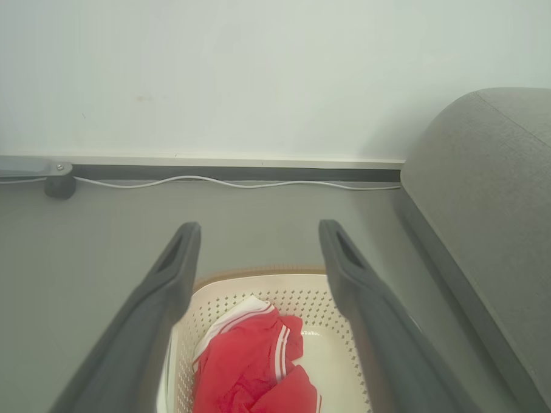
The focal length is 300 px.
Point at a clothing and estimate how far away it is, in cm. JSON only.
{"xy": [248, 370], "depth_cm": 43.3}
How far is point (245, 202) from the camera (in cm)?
75.1
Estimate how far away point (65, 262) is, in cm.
57.1
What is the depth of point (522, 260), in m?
0.406
